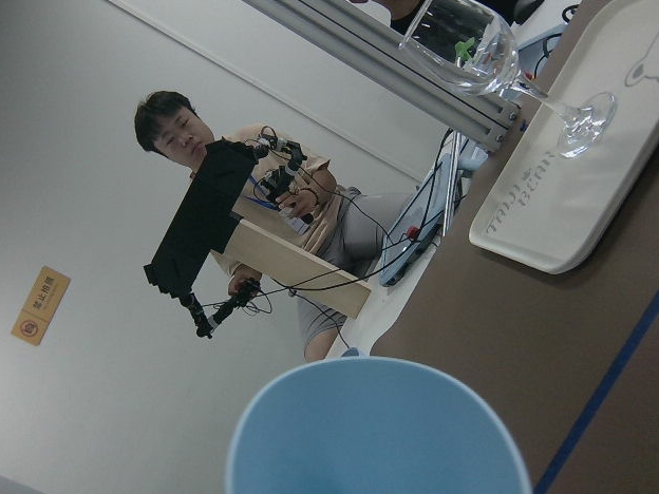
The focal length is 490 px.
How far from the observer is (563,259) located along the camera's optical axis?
0.39 meters

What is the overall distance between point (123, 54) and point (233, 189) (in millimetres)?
1585

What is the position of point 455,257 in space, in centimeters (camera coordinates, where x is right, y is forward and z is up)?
(15.9, 61.9, -1.3)

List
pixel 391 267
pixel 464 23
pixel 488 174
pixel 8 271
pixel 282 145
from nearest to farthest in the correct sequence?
pixel 464 23, pixel 488 174, pixel 391 267, pixel 282 145, pixel 8 271

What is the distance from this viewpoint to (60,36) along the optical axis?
7.715 feet

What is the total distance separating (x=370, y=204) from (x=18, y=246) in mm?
1882

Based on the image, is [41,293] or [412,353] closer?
[412,353]

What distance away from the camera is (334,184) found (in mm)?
1786

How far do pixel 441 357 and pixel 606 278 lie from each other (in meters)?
0.21

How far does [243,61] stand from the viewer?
8.043 feet

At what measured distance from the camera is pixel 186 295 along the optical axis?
52.16 inches

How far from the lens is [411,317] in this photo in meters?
0.66

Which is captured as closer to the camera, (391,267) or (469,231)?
(469,231)

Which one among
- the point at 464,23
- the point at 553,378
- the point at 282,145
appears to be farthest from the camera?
the point at 282,145

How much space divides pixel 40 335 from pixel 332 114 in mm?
1858

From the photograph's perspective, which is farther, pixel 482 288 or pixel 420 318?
pixel 420 318

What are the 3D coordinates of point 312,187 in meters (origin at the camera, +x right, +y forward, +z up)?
(-0.060, 1.689, 0.205)

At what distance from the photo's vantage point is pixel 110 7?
7.748 feet

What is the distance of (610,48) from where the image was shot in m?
0.51

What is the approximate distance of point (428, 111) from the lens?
0.66 meters

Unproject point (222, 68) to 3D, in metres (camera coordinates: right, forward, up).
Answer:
(-0.534, 2.445, 0.892)

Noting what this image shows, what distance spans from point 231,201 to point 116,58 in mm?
1598

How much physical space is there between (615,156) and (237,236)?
987 millimetres
